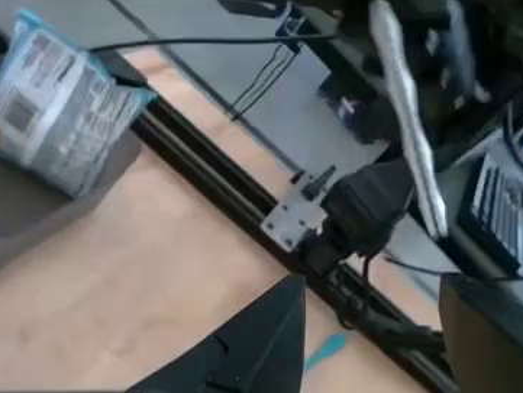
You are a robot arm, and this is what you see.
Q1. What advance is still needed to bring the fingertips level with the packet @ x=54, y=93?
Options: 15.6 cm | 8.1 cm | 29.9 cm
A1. 29.9 cm

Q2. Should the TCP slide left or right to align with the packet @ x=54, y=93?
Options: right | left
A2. left

